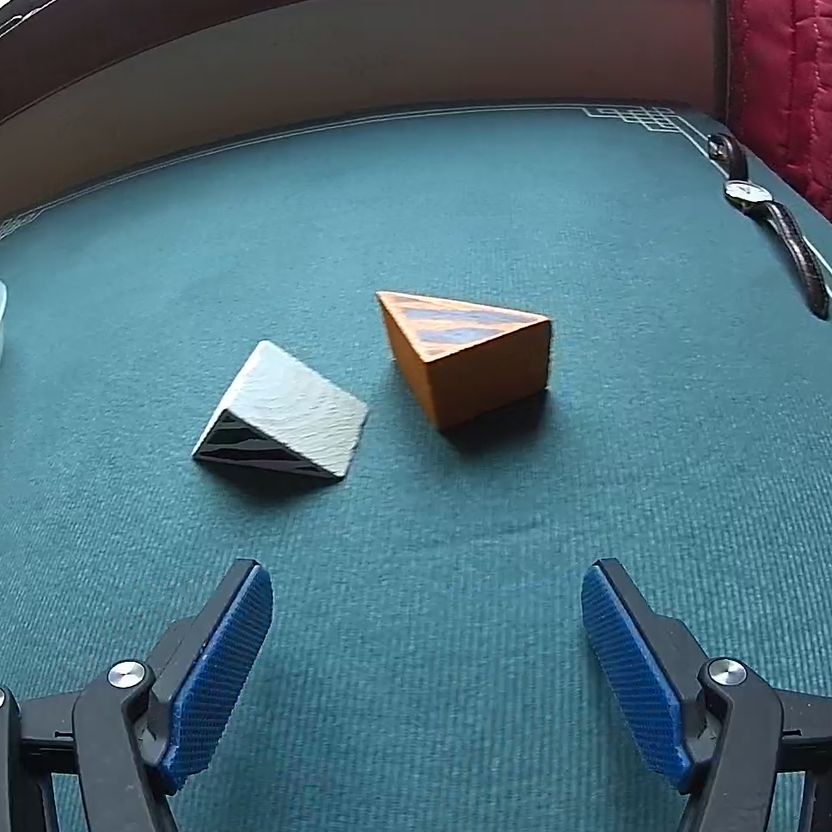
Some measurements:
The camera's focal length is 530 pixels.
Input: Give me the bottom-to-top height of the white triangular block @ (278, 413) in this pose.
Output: approx. 2.7 centimetres
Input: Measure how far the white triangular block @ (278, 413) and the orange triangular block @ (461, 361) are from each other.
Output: approx. 5.5 centimetres
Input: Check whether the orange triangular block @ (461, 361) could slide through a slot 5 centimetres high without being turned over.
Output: yes
